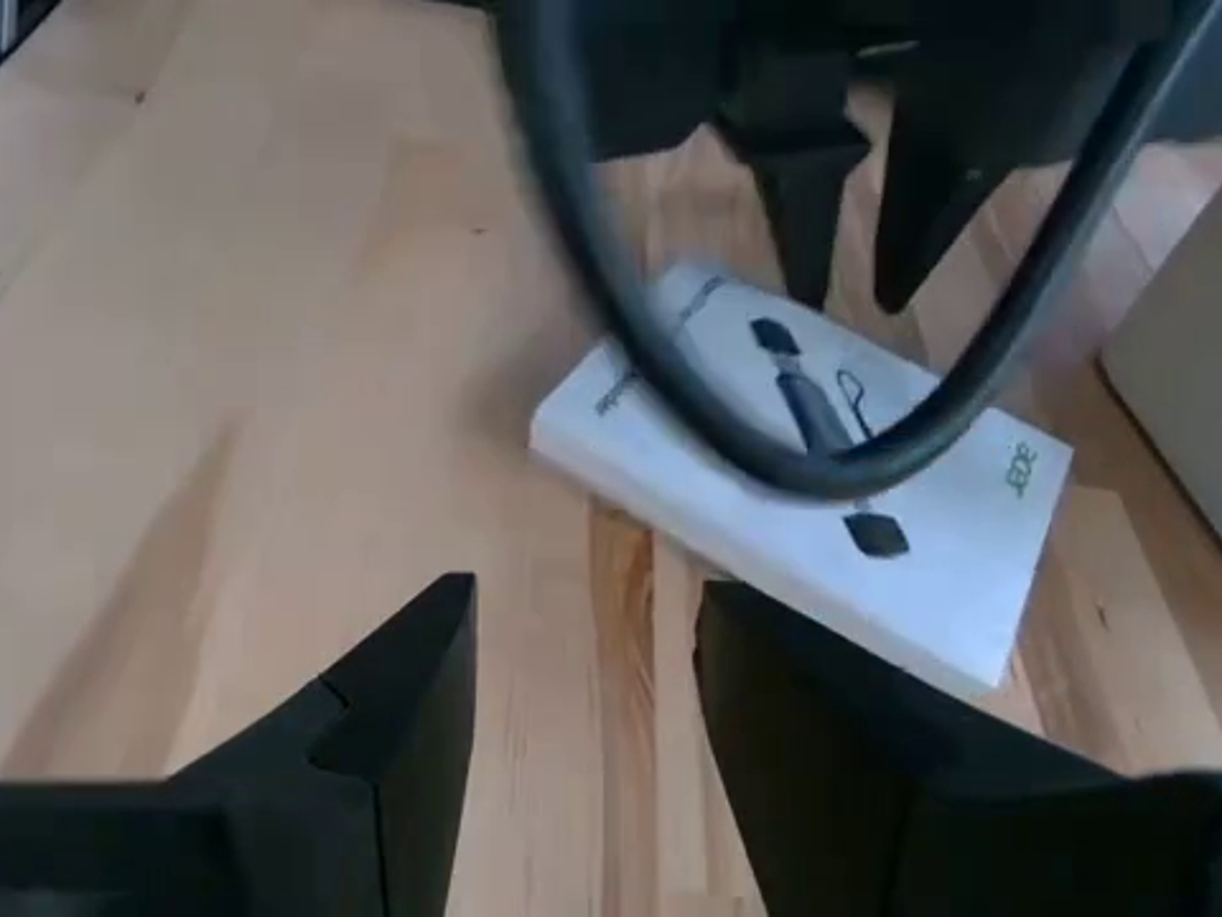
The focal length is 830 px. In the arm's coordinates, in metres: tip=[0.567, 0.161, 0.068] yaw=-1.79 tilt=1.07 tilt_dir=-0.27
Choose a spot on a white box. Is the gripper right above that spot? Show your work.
White box: pixel (927, 602)
Going straight down, the gripper lands at: (543, 775)
Gap right in the image ≈ 0.081 m
Gap up in the image ≈ 0.036 m
Image right, in the arm's axes = (cos(yaw), sin(yaw)) = (cos(-1.79), sin(-1.79)) = (-0.217, -0.976)
Image up, in the arm's axes = (-sin(yaw), cos(yaw)) = (0.976, -0.217)
Move = gap right × image right + gap up × image up = 0.081 × (-0.217, -0.976) + 0.036 × (0.976, -0.217) = (0.018, -0.087) m
Target = tip + move = (0.567, 0.161) + (0.018, -0.087) = (0.585, 0.074) m
Length of the move = √(0.018² + (-0.087)²) = 0.089 m
Lined up (within 0.02 m)? 0.089 ≥ 0.02, so no
